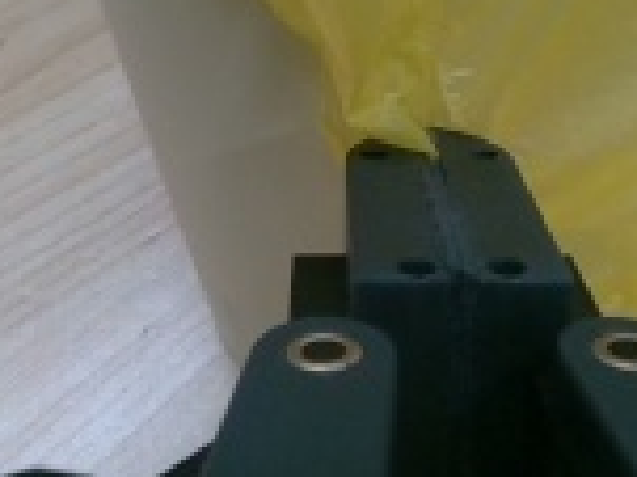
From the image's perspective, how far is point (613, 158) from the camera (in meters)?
0.139

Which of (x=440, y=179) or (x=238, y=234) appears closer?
(x=440, y=179)

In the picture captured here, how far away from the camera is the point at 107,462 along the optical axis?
188 millimetres

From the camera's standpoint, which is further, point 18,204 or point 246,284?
point 18,204

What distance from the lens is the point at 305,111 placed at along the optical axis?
125 mm

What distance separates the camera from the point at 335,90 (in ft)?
0.377

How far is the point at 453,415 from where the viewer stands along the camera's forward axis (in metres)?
0.083

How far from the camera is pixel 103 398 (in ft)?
0.641

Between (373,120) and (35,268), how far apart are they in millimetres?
124

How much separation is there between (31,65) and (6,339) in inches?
3.27

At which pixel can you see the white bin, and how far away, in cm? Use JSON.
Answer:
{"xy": [200, 99], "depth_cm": 12.6}

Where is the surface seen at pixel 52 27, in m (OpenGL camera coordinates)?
(-0.075, 0.060, -0.255)

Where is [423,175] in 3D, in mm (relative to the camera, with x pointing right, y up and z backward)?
(12, 7, -103)

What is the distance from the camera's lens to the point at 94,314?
0.206 m

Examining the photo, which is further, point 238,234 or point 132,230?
point 132,230

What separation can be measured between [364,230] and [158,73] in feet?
0.167

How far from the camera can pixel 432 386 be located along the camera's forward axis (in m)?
0.083

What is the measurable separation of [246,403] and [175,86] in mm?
69
